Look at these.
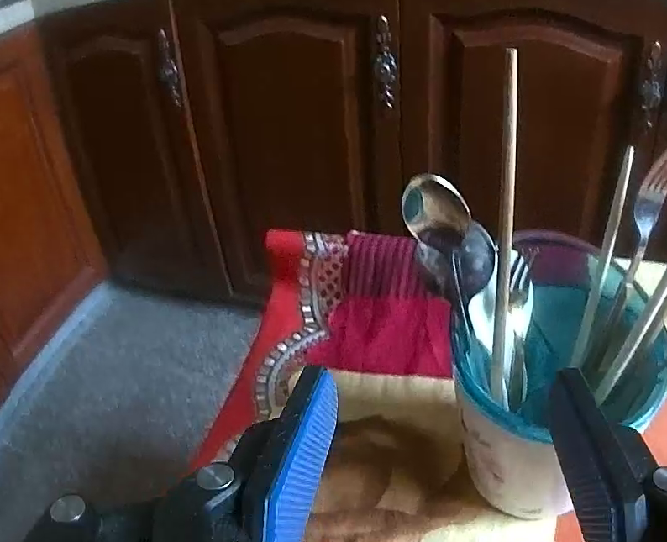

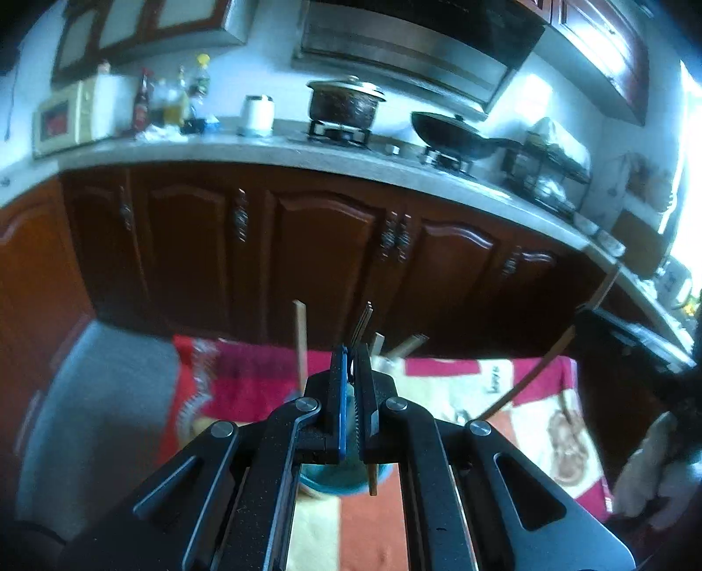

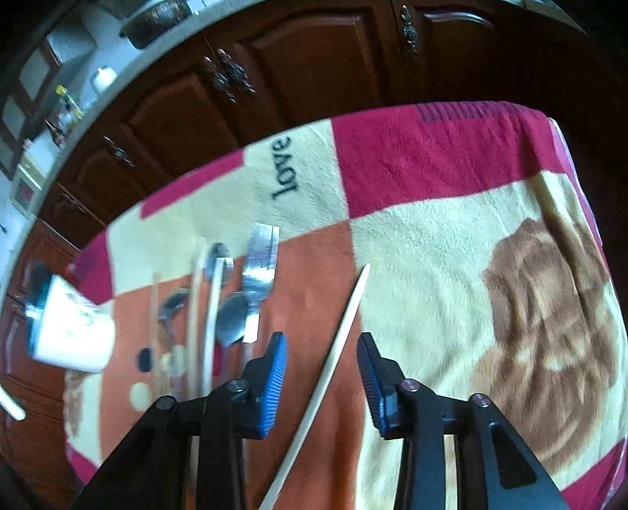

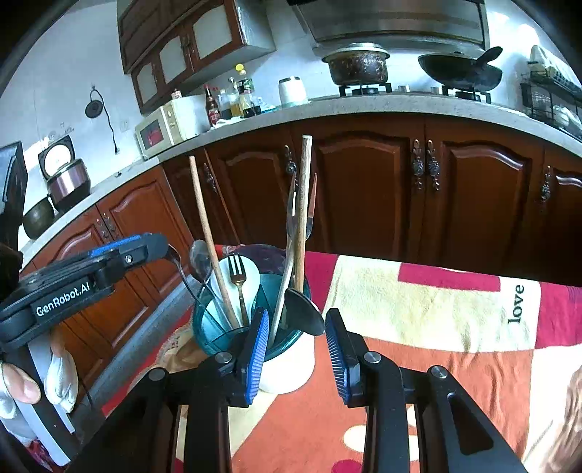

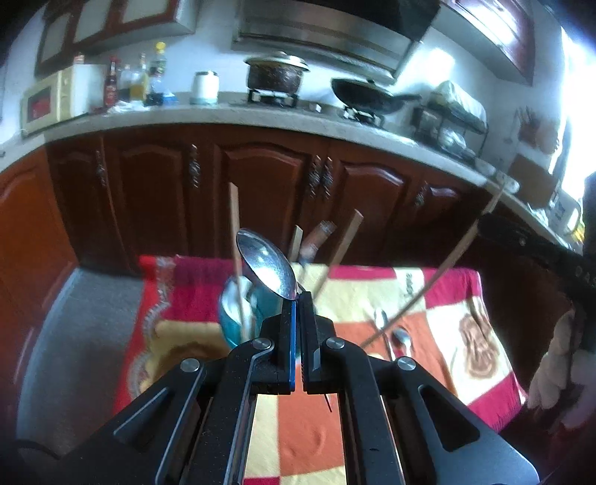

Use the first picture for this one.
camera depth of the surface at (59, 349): 45.4 in.
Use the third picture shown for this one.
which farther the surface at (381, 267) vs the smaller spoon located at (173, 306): The smaller spoon located at (173, 306).
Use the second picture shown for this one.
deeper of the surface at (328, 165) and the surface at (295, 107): The surface at (295, 107).
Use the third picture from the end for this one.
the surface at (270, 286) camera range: 7.5 in.
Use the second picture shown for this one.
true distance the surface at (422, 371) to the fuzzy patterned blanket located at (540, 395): 12.4 in.
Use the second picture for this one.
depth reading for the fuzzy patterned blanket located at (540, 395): 17.6 in.
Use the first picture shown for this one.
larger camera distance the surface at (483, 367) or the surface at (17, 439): The surface at (17, 439).
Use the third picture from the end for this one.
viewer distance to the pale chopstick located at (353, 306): 6.4 in.
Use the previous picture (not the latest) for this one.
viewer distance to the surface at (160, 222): 41.0 in.
